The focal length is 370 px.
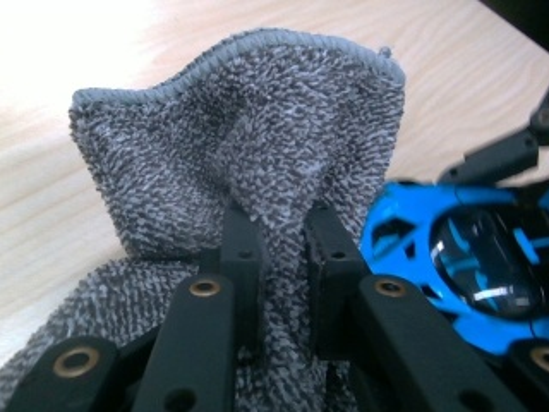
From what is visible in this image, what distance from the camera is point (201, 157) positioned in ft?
0.35

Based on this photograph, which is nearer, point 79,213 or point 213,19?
point 79,213

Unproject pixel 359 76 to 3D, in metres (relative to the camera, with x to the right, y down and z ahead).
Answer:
(0.022, -0.034, 0.099)

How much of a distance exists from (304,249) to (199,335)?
0.134 ft

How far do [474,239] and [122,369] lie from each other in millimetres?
128

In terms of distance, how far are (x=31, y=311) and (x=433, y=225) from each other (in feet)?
0.52

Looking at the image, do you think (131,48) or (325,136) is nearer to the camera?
(325,136)

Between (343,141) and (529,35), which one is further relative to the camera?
(529,35)

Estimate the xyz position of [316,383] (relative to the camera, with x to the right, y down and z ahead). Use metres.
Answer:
(0.009, 0.038, 0.081)

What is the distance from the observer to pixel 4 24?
0.21 m

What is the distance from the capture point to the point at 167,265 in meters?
0.11

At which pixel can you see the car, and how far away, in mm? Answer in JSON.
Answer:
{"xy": [494, 258], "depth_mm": 139}

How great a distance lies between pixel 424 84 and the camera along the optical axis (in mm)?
315

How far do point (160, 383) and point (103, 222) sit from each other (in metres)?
0.14

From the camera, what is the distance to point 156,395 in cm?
4.6

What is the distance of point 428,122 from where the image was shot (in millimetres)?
291

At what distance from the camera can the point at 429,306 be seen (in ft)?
0.22

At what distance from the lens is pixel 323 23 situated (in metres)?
0.31
